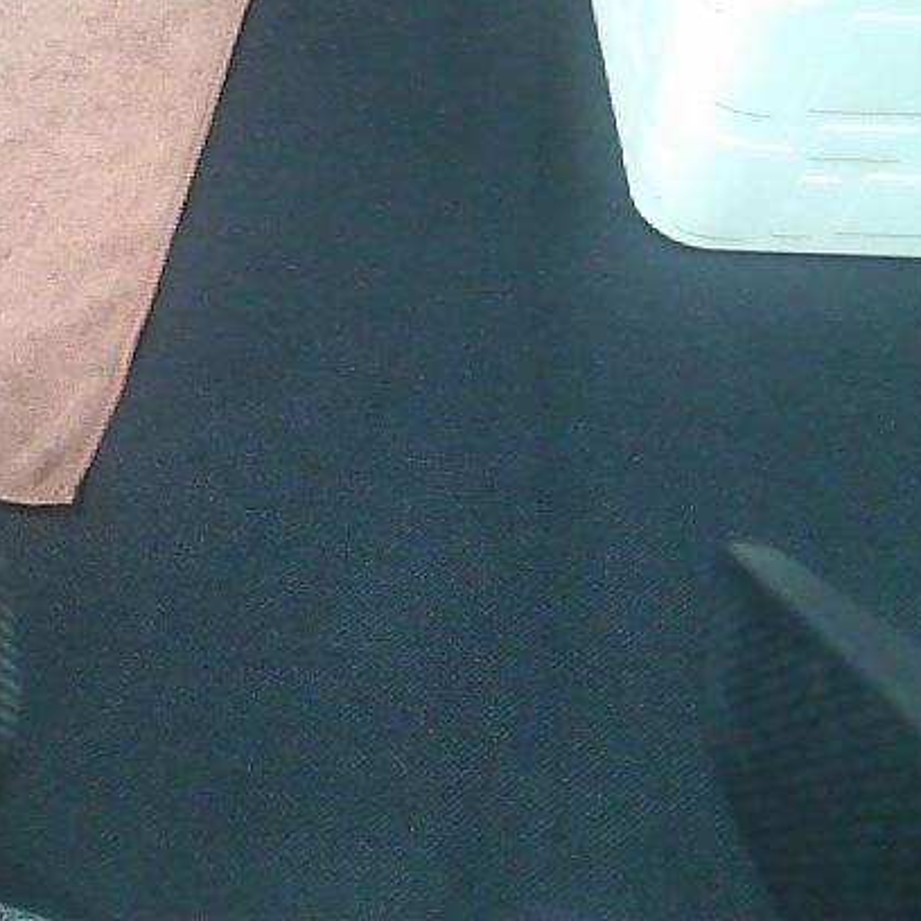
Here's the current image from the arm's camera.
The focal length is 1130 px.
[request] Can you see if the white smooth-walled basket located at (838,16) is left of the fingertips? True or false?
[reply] false
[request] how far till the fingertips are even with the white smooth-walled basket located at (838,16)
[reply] About 11.3 inches.
